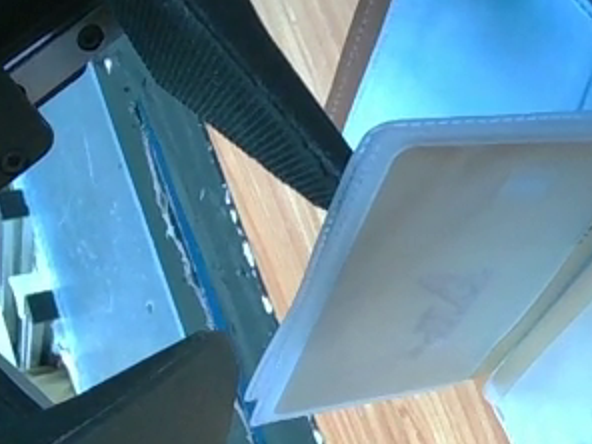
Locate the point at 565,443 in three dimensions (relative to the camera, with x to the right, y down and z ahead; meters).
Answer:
(0.056, 0.046, 0.171)

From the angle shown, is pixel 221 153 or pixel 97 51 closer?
pixel 97 51

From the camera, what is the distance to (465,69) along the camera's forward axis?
174 mm

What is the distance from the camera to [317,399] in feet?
0.573

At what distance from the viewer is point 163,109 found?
436 mm

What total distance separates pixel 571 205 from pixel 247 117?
2.28 inches

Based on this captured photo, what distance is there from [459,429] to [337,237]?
0.128 meters

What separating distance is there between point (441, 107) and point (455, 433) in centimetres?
10.3

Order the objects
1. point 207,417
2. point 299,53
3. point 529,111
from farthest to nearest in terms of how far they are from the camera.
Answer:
1. point 299,53
2. point 529,111
3. point 207,417

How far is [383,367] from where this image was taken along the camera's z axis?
0.566ft

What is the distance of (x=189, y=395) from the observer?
0.132 metres

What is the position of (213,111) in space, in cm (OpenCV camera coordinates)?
(-1.4, -2.1, 16.8)

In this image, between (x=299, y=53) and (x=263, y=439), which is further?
(x=263, y=439)

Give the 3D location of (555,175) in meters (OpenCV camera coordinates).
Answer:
(0.041, -0.007, 0.132)

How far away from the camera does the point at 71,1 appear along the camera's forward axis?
0.614 feet

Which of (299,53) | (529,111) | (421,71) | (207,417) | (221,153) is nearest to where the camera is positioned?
(207,417)

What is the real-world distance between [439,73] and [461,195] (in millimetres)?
59

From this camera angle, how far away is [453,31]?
172mm

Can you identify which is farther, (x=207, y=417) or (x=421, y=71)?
(x=421, y=71)

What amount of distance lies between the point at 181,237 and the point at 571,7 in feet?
1.041

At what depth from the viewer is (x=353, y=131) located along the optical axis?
0.724 feet

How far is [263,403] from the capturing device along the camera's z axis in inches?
6.76

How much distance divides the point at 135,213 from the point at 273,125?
1.236ft
